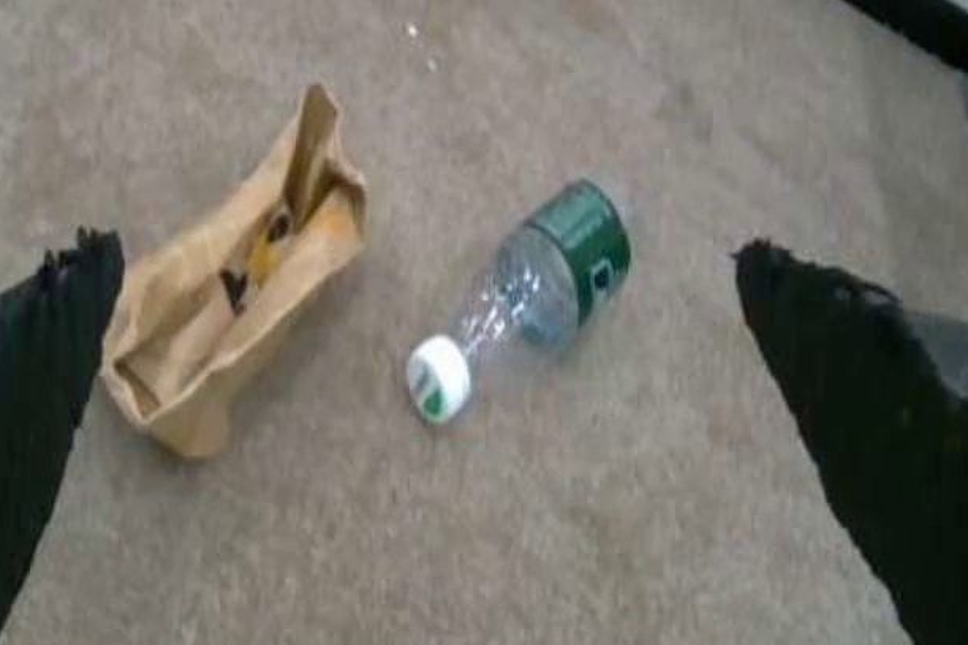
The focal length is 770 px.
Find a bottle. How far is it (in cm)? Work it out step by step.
Position in the image: (563, 264)
Edges: (429, 422), (612, 202)
Size in the image = sqrt((612 - 429)^2 + (422 - 202)^2) = 286 px
Physical size: about 14.7 cm
Depth = focal length * physical size / size in the image = 770 * 14.7 / 286 = 39.6 cm
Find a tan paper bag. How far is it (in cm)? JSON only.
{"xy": [206, 312], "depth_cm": 37.2}
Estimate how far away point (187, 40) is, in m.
0.522
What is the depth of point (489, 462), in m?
0.405
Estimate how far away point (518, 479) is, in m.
0.403
